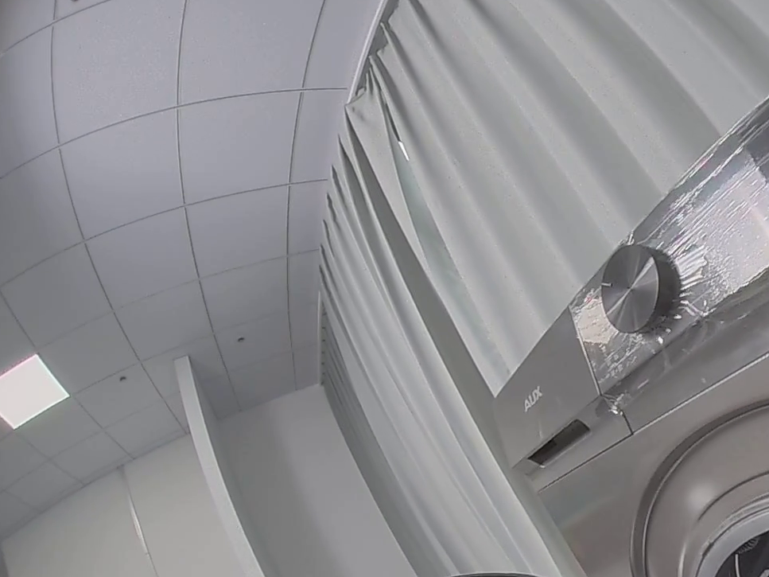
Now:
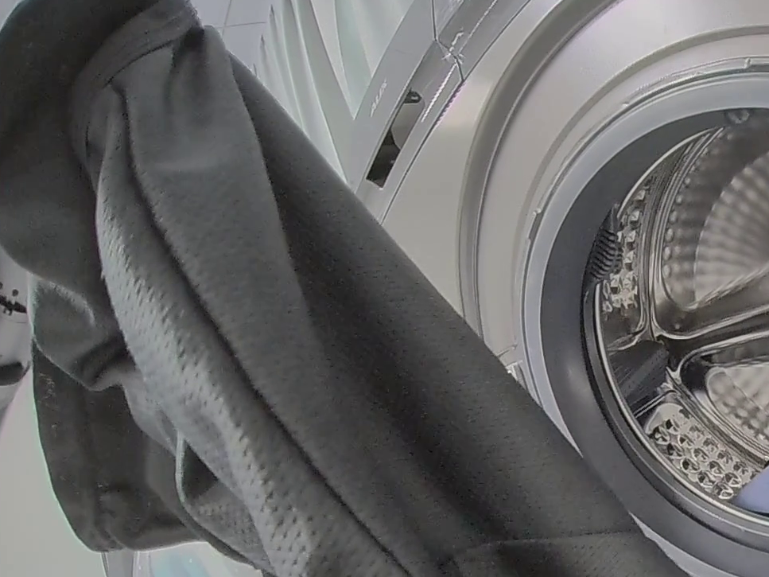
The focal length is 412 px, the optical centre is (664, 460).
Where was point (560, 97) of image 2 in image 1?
[718, 471]
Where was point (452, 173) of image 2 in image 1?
[619, 493]
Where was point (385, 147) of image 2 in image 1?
[543, 450]
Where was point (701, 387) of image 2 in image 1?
out of view
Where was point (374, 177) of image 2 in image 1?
[536, 458]
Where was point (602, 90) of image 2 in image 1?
[755, 476]
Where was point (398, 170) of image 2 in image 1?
[556, 468]
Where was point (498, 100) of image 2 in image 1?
[662, 460]
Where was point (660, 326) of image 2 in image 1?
hidden
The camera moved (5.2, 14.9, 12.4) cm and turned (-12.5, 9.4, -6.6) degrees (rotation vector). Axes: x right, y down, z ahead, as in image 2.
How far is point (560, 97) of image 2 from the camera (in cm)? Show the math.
Same point in image 1: (718, 471)
Lens distortion: too large to triangulate
Depth by eye ≈ 18.4 cm
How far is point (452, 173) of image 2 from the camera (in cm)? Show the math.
Same point in image 1: (619, 493)
Lens distortion: too large to triangulate
Depth by eye ≈ 24.2 cm
